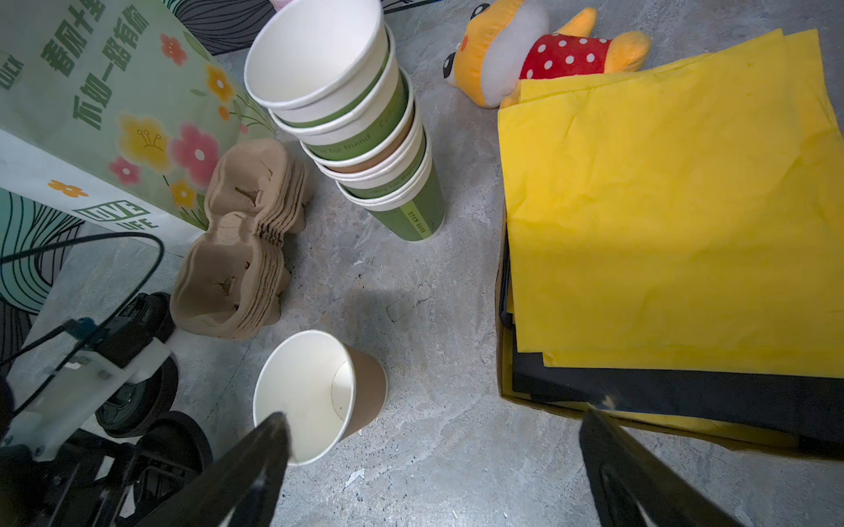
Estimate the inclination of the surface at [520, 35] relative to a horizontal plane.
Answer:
Approx. 35°
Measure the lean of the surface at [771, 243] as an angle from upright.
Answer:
Approx. 63°
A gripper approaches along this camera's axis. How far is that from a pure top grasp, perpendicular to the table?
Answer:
Approx. 26°
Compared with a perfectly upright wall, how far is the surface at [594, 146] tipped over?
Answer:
Approx. 56°
